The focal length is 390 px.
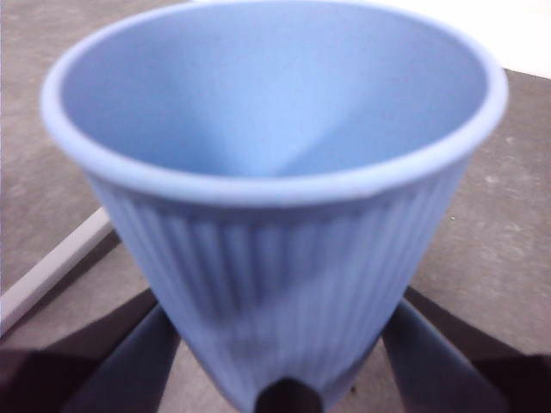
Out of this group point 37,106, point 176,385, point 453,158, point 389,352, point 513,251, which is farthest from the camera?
point 37,106

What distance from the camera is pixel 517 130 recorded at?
445 millimetres

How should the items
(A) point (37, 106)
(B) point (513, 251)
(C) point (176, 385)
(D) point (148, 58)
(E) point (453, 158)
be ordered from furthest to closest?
(A) point (37, 106) → (B) point (513, 251) → (C) point (176, 385) → (D) point (148, 58) → (E) point (453, 158)

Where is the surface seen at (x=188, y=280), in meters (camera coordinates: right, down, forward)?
(-0.015, 0.012, 0.064)

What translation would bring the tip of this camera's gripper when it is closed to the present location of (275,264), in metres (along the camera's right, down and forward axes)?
(-0.001, -0.017, -0.077)

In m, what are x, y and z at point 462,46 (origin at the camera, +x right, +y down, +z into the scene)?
(0.034, -0.030, 0.073)

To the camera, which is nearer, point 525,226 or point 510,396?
point 510,396

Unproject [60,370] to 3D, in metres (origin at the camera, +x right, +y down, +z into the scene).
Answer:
(-0.037, 0.028, 0.065)

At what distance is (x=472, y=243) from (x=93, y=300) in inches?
11.41

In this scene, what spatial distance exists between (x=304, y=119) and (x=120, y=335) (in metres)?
0.073

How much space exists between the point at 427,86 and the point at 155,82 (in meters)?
0.062

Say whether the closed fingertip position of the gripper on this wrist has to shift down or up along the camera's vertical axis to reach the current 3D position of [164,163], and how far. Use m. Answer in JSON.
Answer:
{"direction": "up", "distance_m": 0.037}

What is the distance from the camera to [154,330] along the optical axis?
0.330 ft

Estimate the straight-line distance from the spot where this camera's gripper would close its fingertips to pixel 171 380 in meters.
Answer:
0.138

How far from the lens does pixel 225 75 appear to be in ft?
0.344

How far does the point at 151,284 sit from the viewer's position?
0.079 m

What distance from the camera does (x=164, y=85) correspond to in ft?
0.313

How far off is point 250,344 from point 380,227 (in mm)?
38

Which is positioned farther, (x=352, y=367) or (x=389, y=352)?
(x=389, y=352)

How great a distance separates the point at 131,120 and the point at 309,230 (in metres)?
0.057

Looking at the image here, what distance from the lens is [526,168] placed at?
395 millimetres

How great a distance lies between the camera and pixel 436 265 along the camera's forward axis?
30.1cm

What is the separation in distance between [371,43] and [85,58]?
0.063 meters

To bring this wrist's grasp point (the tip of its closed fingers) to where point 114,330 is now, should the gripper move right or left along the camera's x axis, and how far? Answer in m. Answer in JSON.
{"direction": "left", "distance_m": 0.038}

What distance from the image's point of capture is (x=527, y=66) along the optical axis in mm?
542

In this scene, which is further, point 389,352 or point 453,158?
point 389,352

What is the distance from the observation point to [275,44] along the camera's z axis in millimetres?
103
